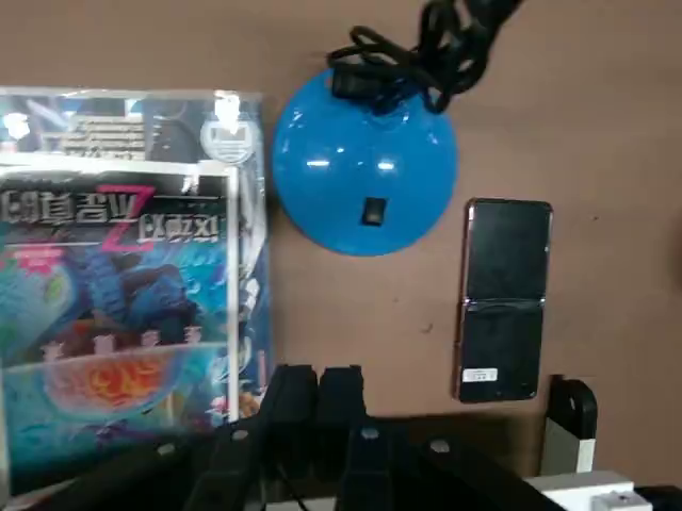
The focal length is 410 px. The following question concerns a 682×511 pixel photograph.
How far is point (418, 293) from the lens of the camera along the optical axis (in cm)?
32.9

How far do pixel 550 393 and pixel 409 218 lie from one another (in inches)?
8.15

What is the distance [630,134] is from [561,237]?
0.351ft

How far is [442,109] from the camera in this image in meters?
0.16

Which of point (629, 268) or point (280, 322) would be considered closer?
point (280, 322)

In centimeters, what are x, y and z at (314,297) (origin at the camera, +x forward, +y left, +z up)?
(31.3, 2.2, -2.9)

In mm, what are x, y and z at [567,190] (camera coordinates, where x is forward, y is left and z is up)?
(343, -187, 59)

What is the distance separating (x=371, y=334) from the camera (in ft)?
1.07

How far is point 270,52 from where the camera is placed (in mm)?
285

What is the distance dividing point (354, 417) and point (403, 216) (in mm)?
220

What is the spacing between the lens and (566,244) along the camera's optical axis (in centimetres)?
35.0

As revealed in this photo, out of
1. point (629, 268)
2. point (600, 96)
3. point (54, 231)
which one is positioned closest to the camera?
point (54, 231)

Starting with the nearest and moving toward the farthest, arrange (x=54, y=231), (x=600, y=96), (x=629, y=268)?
(x=54, y=231)
(x=600, y=96)
(x=629, y=268)

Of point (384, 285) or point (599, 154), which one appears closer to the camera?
point (384, 285)

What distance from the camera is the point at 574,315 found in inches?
14.16

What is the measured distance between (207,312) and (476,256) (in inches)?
8.25

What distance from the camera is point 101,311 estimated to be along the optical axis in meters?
0.26

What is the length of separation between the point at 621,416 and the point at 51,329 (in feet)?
1.54

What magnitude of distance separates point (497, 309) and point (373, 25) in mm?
238

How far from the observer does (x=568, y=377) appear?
0.37 meters

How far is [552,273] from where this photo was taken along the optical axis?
1.149ft

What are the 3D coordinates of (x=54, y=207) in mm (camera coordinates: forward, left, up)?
(235, 167, 30)

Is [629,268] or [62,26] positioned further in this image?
[629,268]
